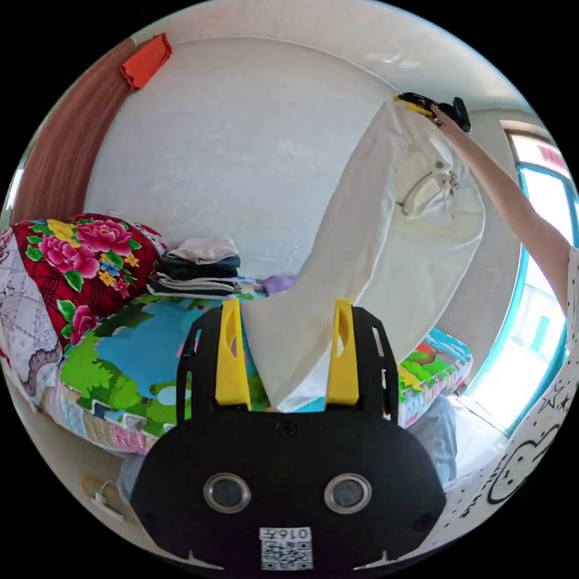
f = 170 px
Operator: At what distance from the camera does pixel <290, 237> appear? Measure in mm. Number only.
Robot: 1358
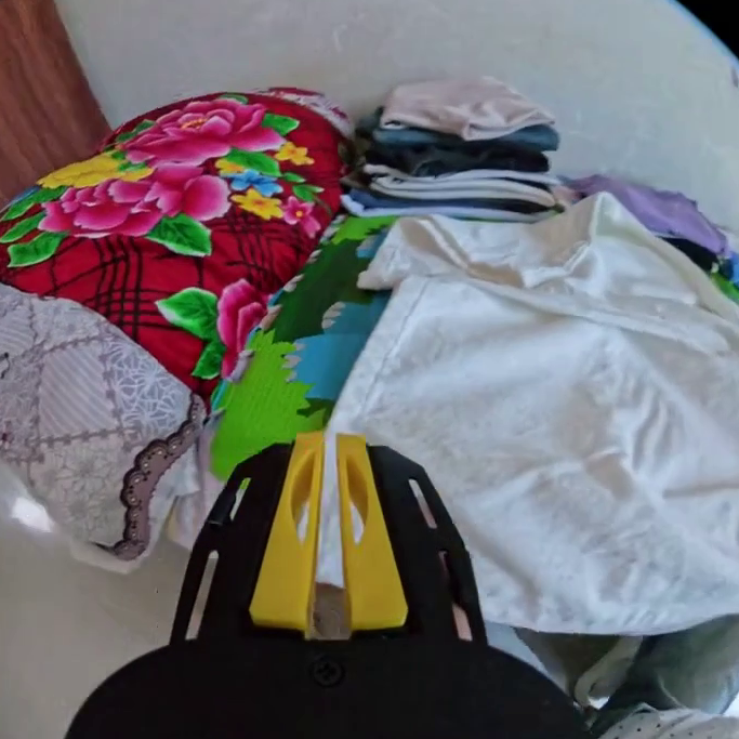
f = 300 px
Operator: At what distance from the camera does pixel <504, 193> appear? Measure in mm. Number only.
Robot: 586
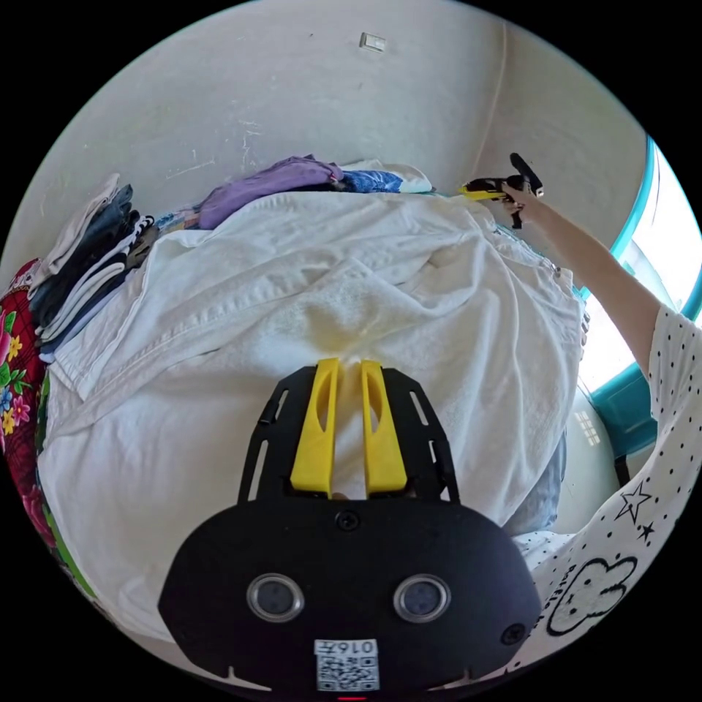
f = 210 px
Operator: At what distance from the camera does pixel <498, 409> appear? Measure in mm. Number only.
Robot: 199
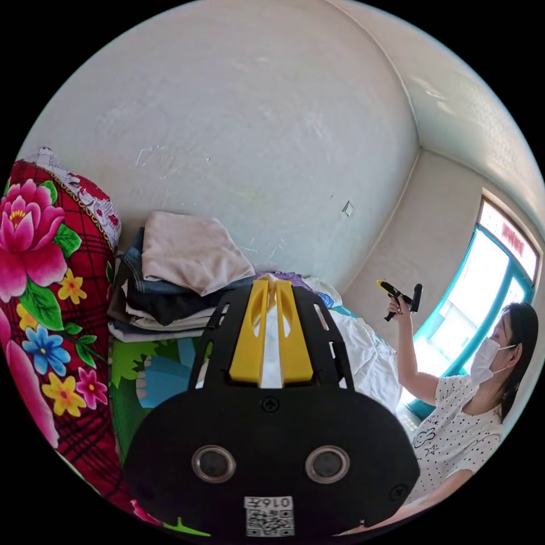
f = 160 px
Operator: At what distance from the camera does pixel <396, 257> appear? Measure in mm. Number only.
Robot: 1947
